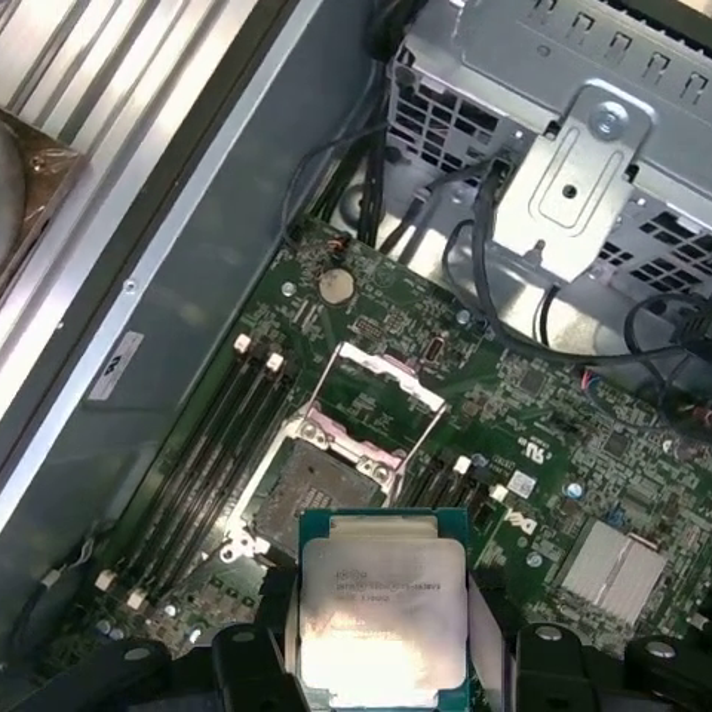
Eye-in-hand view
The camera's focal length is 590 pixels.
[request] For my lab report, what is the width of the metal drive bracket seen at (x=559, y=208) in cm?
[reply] 4.7 centimetres
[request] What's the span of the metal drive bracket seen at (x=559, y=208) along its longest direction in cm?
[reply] 8.6 centimetres
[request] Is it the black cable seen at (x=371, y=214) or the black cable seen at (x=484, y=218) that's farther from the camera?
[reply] the black cable seen at (x=371, y=214)
